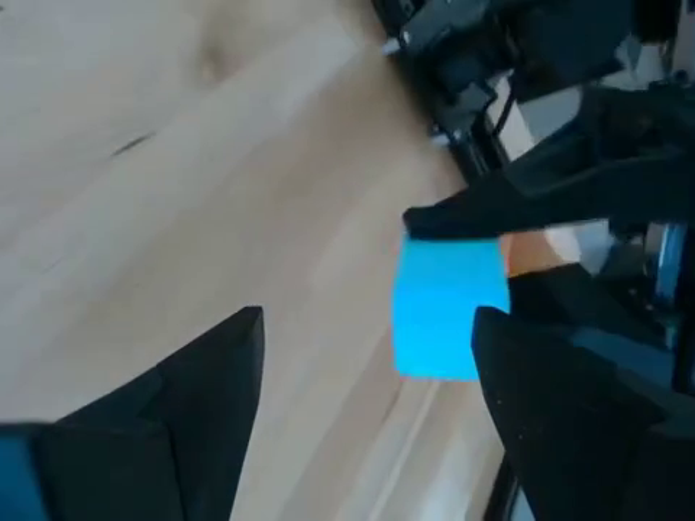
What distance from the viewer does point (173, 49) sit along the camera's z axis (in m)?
0.287

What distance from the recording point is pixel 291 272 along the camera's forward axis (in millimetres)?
339

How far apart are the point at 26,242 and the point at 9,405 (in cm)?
7.8

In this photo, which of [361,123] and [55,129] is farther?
[361,123]

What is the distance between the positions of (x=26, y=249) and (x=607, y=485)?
24.8 cm

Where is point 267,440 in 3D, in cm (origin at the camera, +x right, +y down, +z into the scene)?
(-5.4, 12.0, 30.9)

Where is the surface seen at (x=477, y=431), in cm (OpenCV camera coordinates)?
(13.4, 17.9, 49.9)

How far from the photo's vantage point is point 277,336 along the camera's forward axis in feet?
1.062

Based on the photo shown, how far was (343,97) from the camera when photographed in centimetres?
40.0

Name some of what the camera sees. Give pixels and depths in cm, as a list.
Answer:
- block (449, 307): 13.2 cm

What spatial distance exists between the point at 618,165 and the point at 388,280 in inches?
11.31

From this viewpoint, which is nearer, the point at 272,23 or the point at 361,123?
the point at 272,23

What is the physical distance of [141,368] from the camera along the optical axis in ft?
0.830

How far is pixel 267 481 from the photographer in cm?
30.6

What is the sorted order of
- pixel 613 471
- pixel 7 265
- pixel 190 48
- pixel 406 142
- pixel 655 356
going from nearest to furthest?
pixel 613 471
pixel 655 356
pixel 7 265
pixel 190 48
pixel 406 142

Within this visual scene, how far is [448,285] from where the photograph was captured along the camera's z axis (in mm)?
133

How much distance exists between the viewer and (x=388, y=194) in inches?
16.92

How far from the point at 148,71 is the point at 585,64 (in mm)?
341
